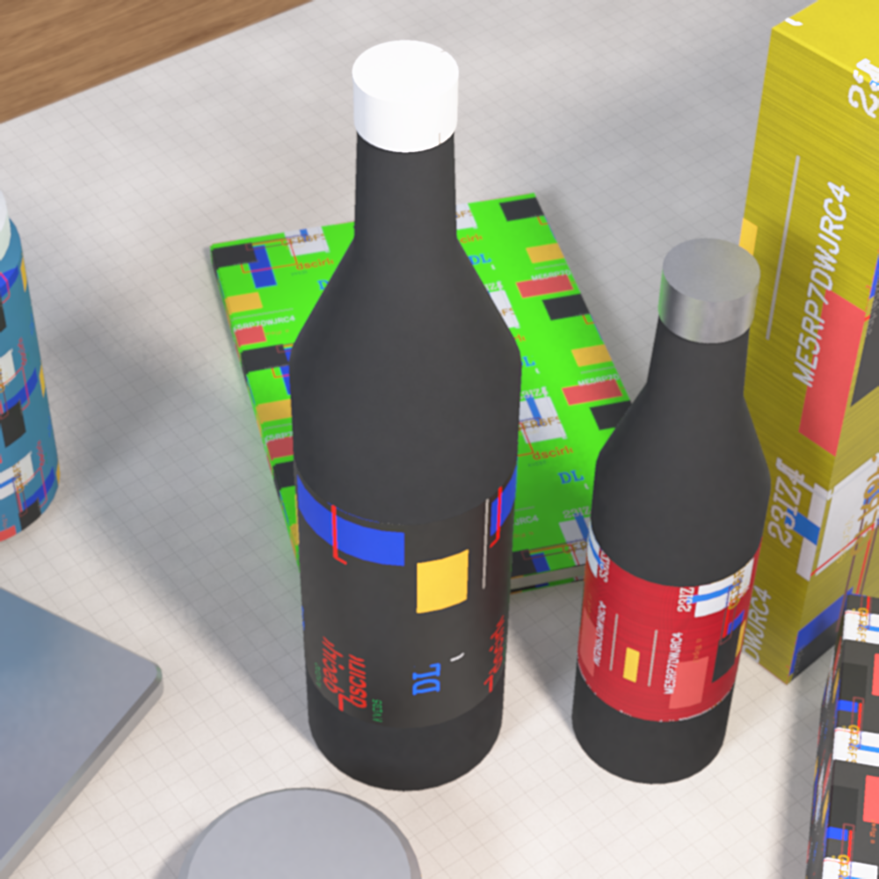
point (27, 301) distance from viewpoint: 81.1 centimeters.
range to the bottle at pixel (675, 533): 68.8 centimeters.
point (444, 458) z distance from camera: 65.8 centimeters.
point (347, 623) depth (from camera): 72.1 centimeters.
